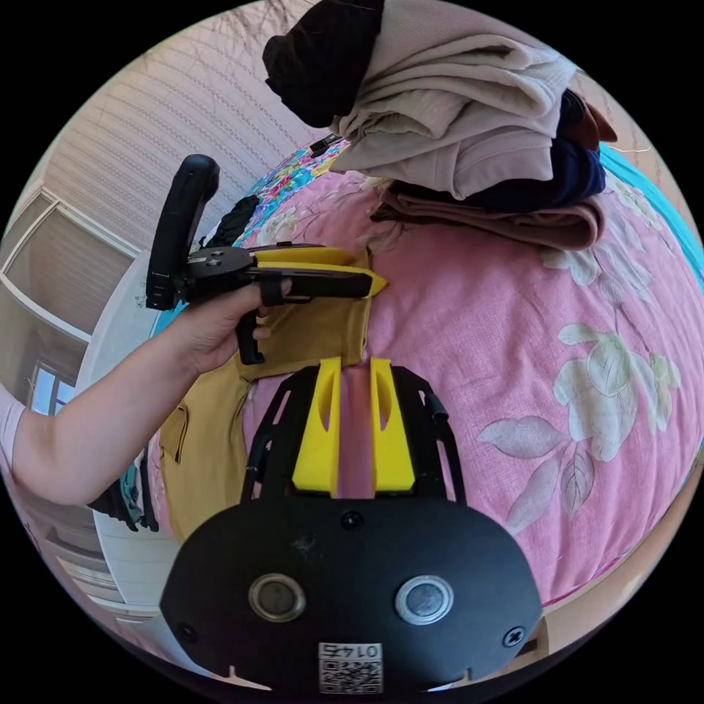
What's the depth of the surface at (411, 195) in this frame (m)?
It's roughly 0.219 m from the lens.
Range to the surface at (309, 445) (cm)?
Looks like 7.0 cm.
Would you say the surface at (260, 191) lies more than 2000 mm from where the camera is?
No.
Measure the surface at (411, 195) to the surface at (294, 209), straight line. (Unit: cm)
Straight line: 34.7 cm.
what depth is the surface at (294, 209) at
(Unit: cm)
The depth is 42.9 cm.
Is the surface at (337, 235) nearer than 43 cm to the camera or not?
Yes.
